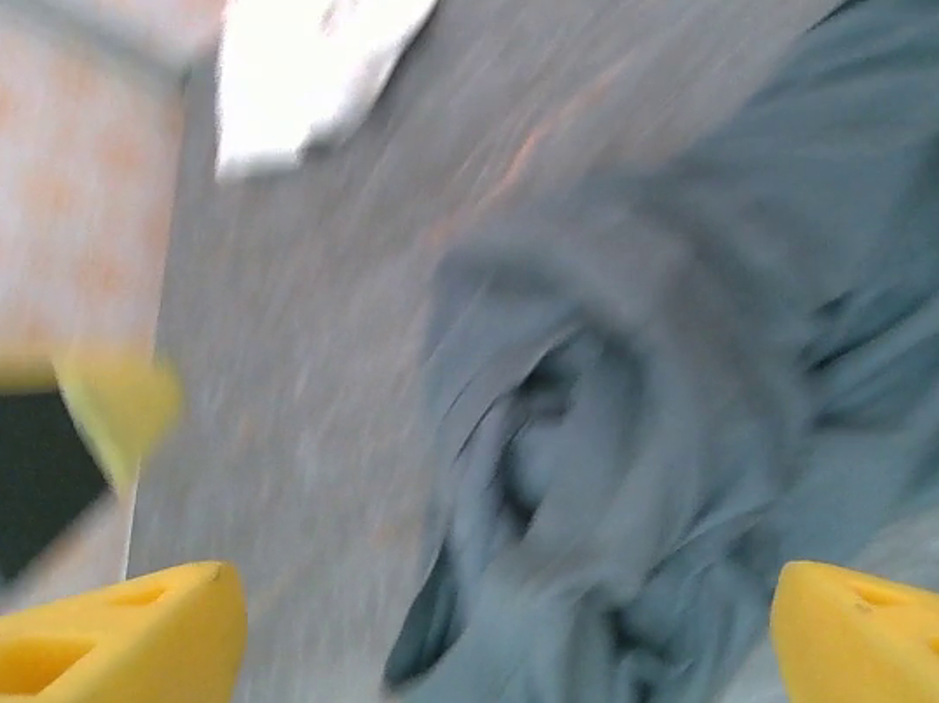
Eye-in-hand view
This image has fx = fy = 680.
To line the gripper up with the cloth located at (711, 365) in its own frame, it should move 8.7 centimeters to the right and 6.5 centimeters down.
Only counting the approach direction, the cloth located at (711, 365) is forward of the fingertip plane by 18.7 centimeters.
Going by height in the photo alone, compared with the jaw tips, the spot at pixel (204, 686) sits lower.
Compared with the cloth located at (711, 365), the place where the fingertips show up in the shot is lower.
